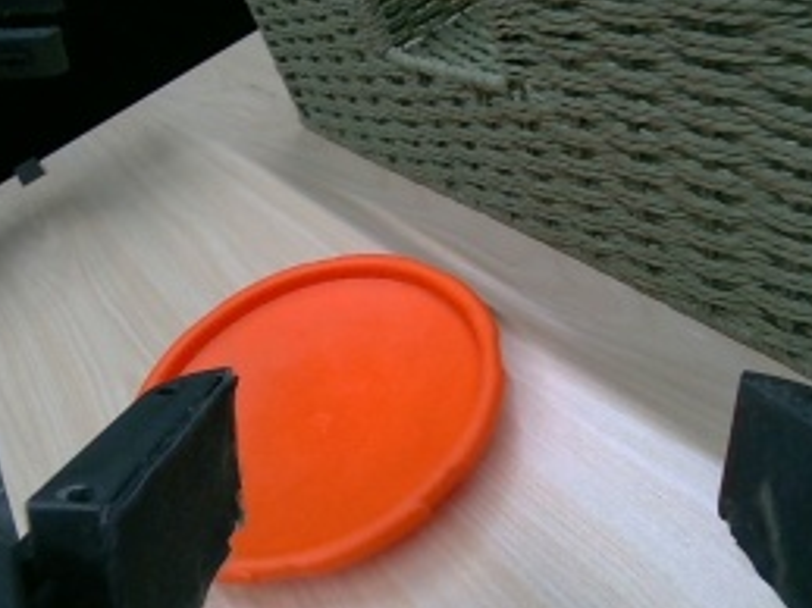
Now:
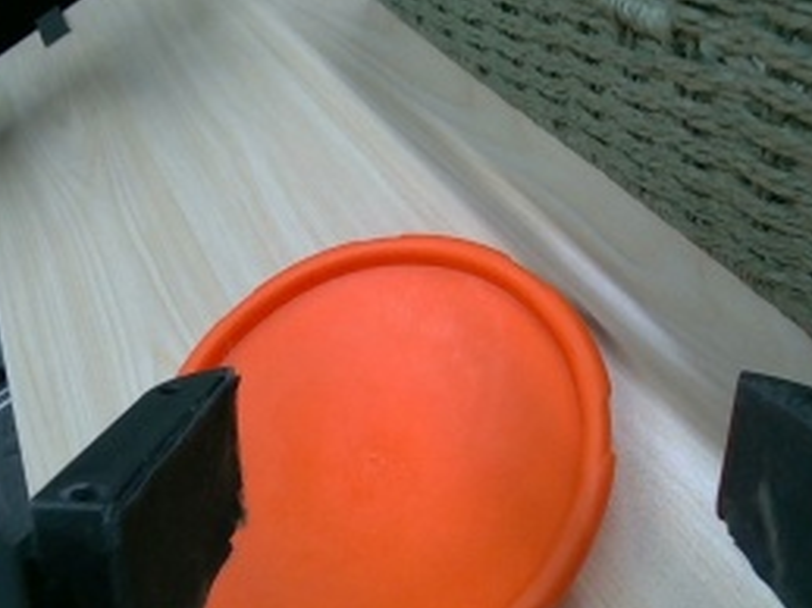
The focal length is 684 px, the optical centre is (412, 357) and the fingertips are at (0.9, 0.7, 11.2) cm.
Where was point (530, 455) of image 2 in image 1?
[441, 387]
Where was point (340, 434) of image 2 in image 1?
[291, 404]
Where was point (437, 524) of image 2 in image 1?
[372, 449]
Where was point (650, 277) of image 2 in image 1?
[522, 271]
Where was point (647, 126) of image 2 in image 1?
[505, 161]
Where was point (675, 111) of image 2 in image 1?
[520, 140]
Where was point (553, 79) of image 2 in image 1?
[441, 148]
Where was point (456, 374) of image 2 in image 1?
[384, 351]
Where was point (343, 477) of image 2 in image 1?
[296, 432]
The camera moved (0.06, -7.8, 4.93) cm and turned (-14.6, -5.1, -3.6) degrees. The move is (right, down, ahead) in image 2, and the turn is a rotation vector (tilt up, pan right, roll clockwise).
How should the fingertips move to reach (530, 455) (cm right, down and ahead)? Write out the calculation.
Same point in image 1: (441, 387)
Lens distortion: small
With the camera's turn undone = (441, 387) rotated by (14.6, 5.1, 3.6) degrees = (508, 214)
Parallax in y = 214 - 455 = -241 px
Pixels from centre = 214 - 357 = -143 px
Depth = (focal length × move down - pixels from centre × move ahead) / parallax = (684 × (-7.8) - (-143) × 4.93) / (-241) = (-5335.2 - (-704.99)) / (-241) = -4630.21 / (-241) = 19.2 cm
Right of the camera = (x - centre x) × depth / focal length = (530 - 412) × 19.2 / 684 = 3.3 cm
Down from the camera = (y - centre y) × depth / focal length = (455 - 357) × 19.2 / 684 = 2.8 cm
From the fingertips = (right, down, depth) - fingertips = (3.3, 2.8, 19.2) - (0.9, 0.7, 11.2) = (2.4, 2.1, 8.0) cm
Between the fingers? no
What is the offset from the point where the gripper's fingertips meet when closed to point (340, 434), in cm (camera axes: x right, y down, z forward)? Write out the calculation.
Same point in image 1: (291, 404)
Lens distortion: small
With the camera's turn undone = (291, 404) rotated by (14.6, 5.1, 3.6) degrees = (355, 223)
Parallax in y = 223 - 434 = -211 px
Pixels from centre = 223 - 357 = -134 px
Depth = (focal length × move down - pixels from centre × move ahead) / parallax = (684 × (-7.8) - (-134) × 4.93) / (-211) = (-5335.2 - (-660.62)) / (-211) = -4674.58 / (-211) = 22.2 cm
Right of the camera = (x - centre x) × depth / focal length = (340 - 412) × 22.2 / 684 = -2.3 cm
Down from the camera = (y - centre y) × depth / focal length = (434 - 357) × 22.2 / 684 = 2.5 cm
From the fingertips = (right, down, depth) - fingertips = (-2.3, 2.5, 22.2) - (0.9, 0.7, 11.2) = (-3.2, 1.8, 11.0) cm
Between the fingers? no
